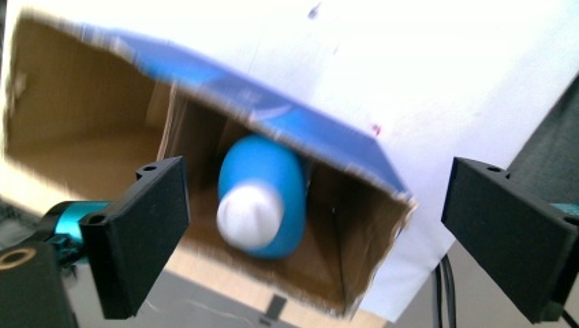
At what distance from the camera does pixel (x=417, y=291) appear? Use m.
0.379 meters.

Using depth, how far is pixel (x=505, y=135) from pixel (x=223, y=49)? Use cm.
31.2 centimeters.

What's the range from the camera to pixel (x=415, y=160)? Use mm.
327 millimeters.

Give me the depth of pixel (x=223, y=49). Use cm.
31.5 centimeters.

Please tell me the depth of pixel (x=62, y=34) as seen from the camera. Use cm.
20.0 centimeters.

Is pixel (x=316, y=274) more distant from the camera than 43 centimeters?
No.

